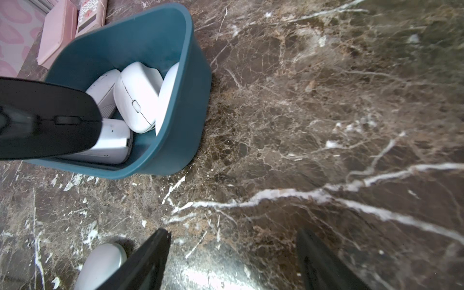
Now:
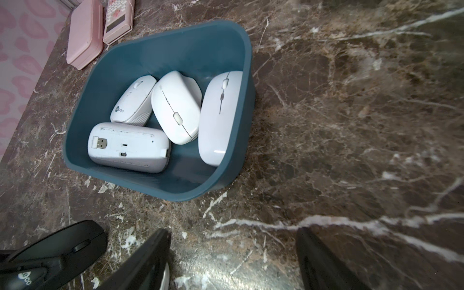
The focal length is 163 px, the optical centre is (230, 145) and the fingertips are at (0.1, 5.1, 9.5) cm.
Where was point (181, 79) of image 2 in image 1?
[142, 69]
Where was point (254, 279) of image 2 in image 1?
[207, 260]
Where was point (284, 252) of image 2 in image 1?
[236, 230]
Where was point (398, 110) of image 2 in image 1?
[340, 82]
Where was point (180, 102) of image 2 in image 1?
[139, 90]
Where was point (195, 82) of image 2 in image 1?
[158, 72]
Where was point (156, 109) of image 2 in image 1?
[117, 99]
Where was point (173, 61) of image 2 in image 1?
[136, 53]
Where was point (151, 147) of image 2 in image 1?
[111, 137]
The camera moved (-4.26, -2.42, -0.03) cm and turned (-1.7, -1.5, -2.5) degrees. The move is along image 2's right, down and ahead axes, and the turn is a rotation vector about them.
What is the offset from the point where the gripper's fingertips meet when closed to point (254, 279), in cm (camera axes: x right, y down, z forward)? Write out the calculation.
Same point in image 1: (207, 260)
Lens distortion: small
Without the rotation = (207, 260) rotated by (1.7, 1.5, 2.5) degrees = (207, 252)
Disparity in x = 207 - 254 = -47 px
Pixels from centre = 207 - 230 = -23 px
Depth = (focal length × move right - pixels from centre × move ahead) / disparity = (163 × (-4.26) - (-23) × (-0.03)) / (-47) = (-694.38 - 0.69) / (-47) = -695.07 / (-47) = 14.8 cm
Right of the camera ≈ 2.2 cm
Down from the camera ≈ 11.4 cm
From the fingertips = (right, down, depth) - fingertips = (2.2, 11.4, 14.8) - (0.1, 5.1, 9.5) = (2.1, 6.3, 5.3) cm
If I closed now, would that point be between the fingertips? no
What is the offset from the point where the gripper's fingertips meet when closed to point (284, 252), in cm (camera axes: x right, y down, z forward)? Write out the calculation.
Same point in image 1: (236, 230)
Lens distortion: small
Without the rotation = (236, 230) rotated by (1.7, 1.5, 2.5) degrees = (237, 224)
Disparity in x = 237 - 284 = -47 px
Pixels from centre = 237 - 230 = 7 px
Depth = (focal length × move right - pixels from centre × move ahead) / disparity = (163 × (-4.26) - 7 × (-0.03)) / (-47) = (-694.38 - (-0.21)) / (-47) = -694.17 / (-47) = 14.8 cm
Right of the camera ≈ 4.9 cm
Down from the camera ≈ 9.1 cm
From the fingertips = (right, down, depth) - fingertips = (4.9, 9.1, 14.8) - (0.1, 5.1, 9.5) = (4.8, 4.0, 5.3) cm
If I closed now, would that point be between the fingertips? no
